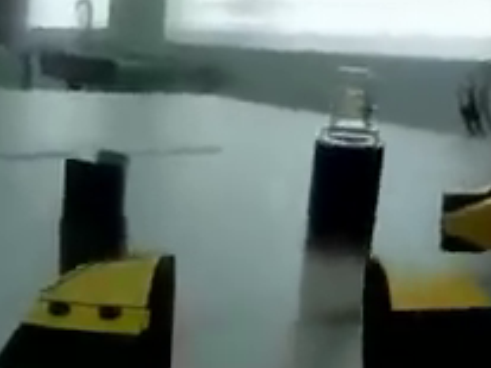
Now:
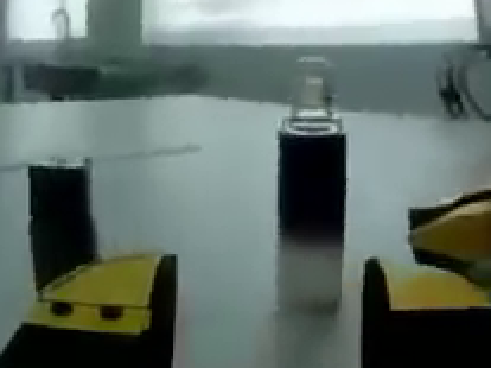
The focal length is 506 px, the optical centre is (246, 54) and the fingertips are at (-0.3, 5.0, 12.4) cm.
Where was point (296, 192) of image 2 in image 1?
[326, 202]
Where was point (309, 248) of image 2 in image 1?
[334, 258]
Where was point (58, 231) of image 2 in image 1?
[88, 228]
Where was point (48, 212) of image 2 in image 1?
[80, 208]
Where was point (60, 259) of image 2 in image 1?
[86, 257]
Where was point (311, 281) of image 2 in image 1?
[333, 291]
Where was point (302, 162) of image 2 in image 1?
[335, 173]
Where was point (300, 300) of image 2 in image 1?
[320, 310]
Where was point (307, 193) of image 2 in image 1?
[337, 204]
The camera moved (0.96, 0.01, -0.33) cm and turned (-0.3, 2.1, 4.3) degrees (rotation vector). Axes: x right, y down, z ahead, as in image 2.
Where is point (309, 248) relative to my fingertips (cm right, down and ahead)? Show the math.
Same point in image 1: (334, 258)
Lens distortion: too large to triangulate
Estimated depth ≈ 21.4 cm
Right of the camera ≈ 2.8 cm
Down from the camera ≈ 8.7 cm
From the fingertips = (right, down, depth) − fingertips = (2.8, 8.7, 21.4) − (-0.3, 5.0, 12.4) = (3.1, 3.7, 9.0) cm
Between the fingers? no
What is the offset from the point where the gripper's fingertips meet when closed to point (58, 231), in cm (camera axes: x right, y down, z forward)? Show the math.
Same point in image 1: (88, 228)
Lens distortion: too large to triangulate
Estimated depth ≈ 17.5 cm
Right of the camera ≈ -7.2 cm
Down from the camera ≈ 6.8 cm
From the fingertips = (right, down, depth) − fingertips = (-7.2, 6.8, 17.5) − (-0.3, 5.0, 12.4) = (-6.9, 1.8, 5.1) cm
Between the fingers? no
